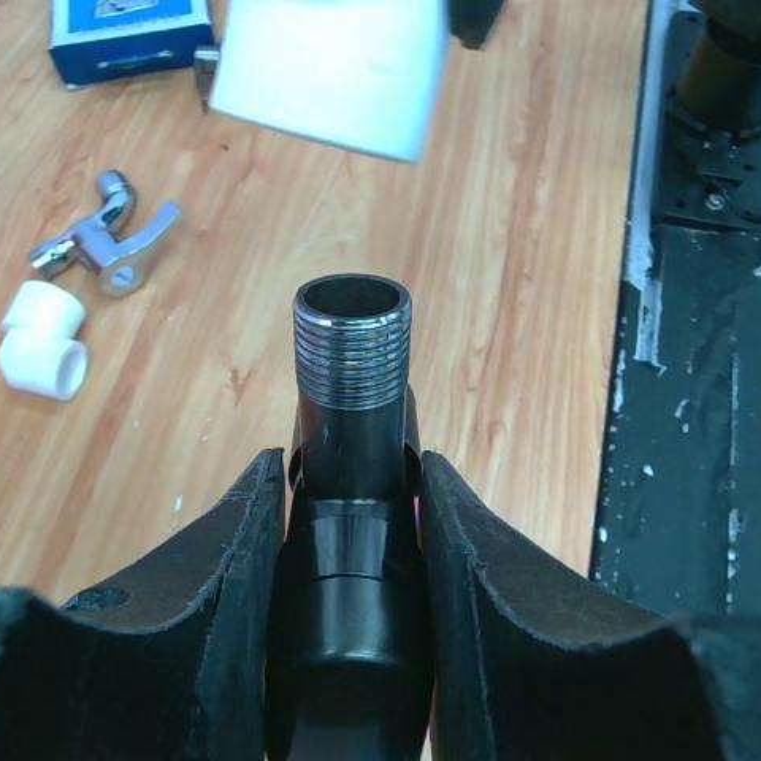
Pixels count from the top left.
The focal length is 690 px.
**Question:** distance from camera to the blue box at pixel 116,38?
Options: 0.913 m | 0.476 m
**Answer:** 0.476 m

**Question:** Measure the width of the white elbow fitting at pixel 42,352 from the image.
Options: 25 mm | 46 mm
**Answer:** 46 mm

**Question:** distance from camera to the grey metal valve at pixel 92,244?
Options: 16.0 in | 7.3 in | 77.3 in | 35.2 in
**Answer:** 16.0 in

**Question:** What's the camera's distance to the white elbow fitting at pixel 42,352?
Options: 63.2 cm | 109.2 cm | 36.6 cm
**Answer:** 36.6 cm

